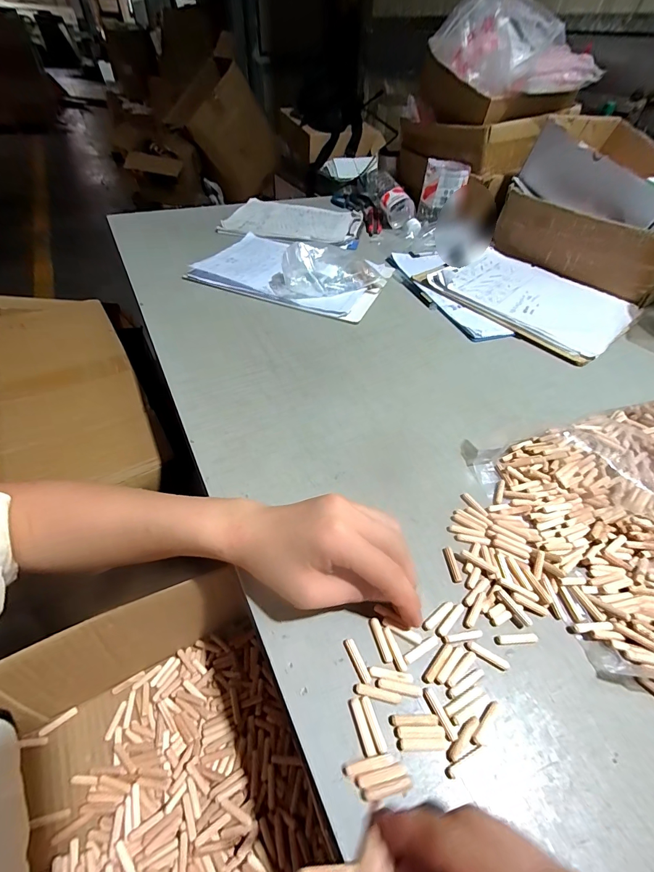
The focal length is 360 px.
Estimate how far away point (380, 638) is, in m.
0.263
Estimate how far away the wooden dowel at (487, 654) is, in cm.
26.3
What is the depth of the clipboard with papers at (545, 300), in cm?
64.7
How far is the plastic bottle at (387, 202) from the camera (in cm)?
87.8
